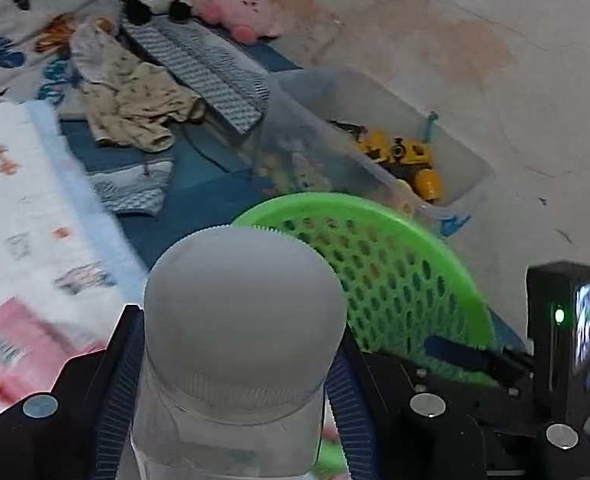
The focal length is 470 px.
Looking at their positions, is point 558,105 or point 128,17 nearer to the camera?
point 558,105

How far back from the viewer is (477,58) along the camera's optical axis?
34.71 inches

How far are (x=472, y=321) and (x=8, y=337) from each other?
39.5 cm

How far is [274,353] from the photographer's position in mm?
91

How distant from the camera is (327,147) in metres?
0.845

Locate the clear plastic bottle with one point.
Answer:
[230,413]

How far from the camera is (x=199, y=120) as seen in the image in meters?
1.118

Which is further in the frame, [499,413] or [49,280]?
[49,280]

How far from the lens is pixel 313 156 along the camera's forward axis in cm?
87.5

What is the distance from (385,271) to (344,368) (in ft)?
1.388

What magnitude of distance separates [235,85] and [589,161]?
0.796 m

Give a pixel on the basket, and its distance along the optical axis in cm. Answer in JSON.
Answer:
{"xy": [392, 267], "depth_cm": 50.7}

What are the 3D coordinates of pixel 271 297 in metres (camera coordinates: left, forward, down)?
(0.005, 0.098, 0.012)

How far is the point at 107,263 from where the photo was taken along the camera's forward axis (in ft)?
1.217

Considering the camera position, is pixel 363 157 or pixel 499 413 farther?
pixel 363 157

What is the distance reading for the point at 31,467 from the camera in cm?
5.9

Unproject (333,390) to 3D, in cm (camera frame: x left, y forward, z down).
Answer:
(-0.9, 10.5, 3.5)

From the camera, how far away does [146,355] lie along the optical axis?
0.105m

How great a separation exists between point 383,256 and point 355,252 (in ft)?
0.103
